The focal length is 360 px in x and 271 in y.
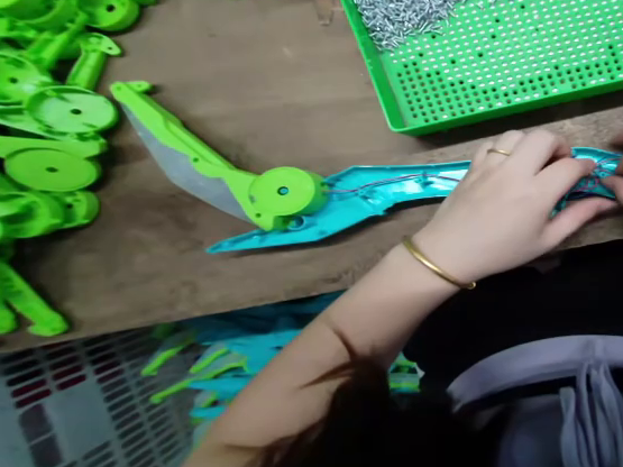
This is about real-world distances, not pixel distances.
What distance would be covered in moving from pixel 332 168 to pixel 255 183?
5.1 centimetres

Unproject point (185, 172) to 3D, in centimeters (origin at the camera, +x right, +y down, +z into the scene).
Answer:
(-8.3, -6.2, 34.2)

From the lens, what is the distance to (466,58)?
226mm

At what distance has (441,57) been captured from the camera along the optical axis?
0.235m

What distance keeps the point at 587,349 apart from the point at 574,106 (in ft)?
0.867

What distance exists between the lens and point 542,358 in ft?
0.936

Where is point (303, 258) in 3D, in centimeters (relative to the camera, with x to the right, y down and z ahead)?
(-0.5, 2.5, 33.5)

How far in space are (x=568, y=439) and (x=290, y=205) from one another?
0.254 metres

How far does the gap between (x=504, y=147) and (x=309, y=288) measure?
22.0 centimetres

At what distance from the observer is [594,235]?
212 millimetres

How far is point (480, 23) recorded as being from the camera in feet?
0.710

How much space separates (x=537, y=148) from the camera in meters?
0.169

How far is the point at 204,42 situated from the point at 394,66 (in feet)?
0.529

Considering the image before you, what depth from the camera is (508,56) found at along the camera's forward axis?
0.211 m

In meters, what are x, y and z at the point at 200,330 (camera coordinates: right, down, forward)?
(-0.199, 0.260, 1.041)

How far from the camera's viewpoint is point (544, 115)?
212 millimetres

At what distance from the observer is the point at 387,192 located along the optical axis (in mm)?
275
